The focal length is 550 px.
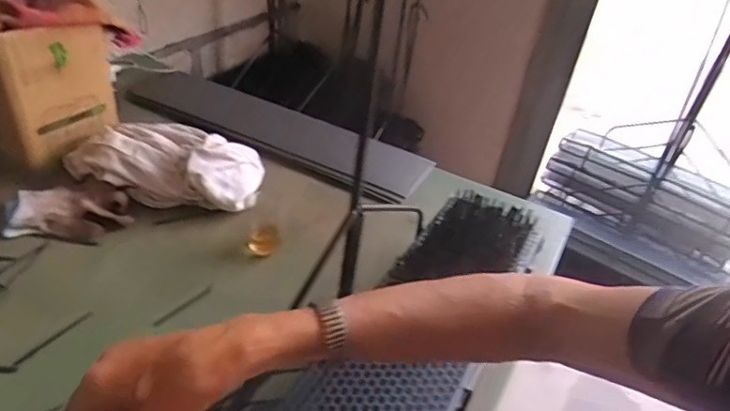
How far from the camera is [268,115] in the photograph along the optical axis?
1.148 metres

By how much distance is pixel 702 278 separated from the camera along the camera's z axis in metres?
1.611

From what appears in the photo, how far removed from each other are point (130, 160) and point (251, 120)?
1.206ft

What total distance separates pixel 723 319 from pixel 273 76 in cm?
141.1

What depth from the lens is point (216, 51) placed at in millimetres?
1538

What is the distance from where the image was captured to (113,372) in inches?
13.23

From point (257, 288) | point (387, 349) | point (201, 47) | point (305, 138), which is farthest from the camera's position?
point (201, 47)

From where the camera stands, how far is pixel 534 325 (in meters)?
0.412

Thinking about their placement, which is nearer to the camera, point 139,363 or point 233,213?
point 139,363

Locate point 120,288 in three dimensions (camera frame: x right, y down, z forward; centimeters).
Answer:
(-32.4, 11.0, 72.3)

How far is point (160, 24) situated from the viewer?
1.649 metres

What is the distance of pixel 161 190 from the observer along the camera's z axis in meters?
0.844

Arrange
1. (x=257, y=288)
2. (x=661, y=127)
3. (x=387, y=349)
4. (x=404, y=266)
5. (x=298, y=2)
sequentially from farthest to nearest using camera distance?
1. (x=298, y=2)
2. (x=661, y=127)
3. (x=257, y=288)
4. (x=404, y=266)
5. (x=387, y=349)

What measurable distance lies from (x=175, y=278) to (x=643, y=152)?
4.942ft

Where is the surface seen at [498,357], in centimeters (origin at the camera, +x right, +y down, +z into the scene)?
(10.7, 12.2, 43.8)

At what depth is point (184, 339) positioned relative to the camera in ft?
1.140

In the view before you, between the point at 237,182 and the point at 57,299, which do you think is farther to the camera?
the point at 237,182

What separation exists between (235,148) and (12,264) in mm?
346

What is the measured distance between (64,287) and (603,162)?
1546 mm

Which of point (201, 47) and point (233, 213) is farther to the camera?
point (201, 47)

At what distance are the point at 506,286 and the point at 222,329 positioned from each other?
0.212 metres

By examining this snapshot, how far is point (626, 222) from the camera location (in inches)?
66.87

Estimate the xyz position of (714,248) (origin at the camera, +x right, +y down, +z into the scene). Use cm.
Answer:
(103.2, 12.6, 160.9)
